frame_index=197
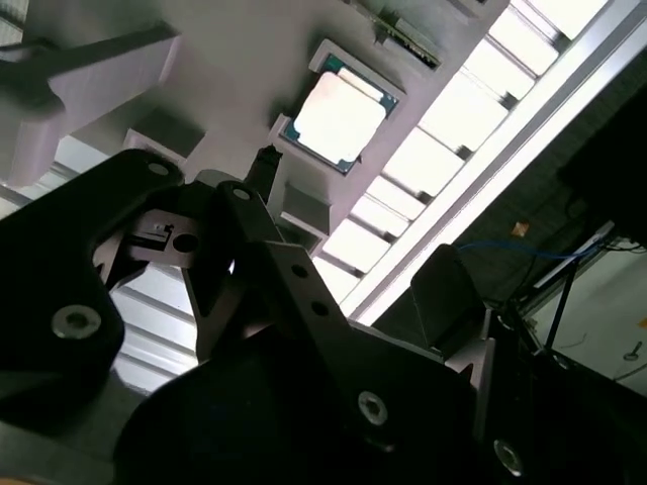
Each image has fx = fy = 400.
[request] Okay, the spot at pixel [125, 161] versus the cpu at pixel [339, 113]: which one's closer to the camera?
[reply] The spot at pixel [125, 161]
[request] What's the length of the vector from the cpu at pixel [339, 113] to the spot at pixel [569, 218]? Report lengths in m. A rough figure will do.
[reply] 1.24 metres
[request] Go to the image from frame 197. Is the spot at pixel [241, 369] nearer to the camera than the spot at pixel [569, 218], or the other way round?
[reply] The spot at pixel [241, 369]
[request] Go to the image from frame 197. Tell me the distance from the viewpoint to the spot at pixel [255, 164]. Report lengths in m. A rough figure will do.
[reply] 0.14 metres
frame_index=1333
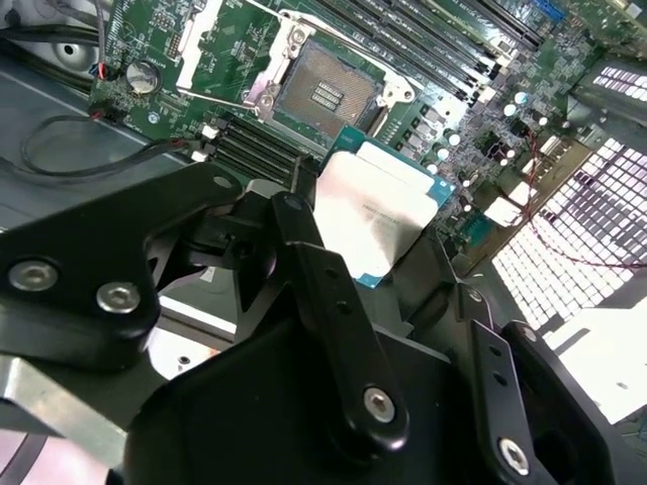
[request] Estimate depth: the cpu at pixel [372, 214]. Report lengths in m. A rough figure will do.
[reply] 0.15 metres
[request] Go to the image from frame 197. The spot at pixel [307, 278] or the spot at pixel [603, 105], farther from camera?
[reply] The spot at pixel [603, 105]
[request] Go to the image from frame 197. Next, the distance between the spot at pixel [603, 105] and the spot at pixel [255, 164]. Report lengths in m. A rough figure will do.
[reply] 1.21 metres
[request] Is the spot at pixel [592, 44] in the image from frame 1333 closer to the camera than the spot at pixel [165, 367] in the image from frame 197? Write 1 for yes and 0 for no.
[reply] 1
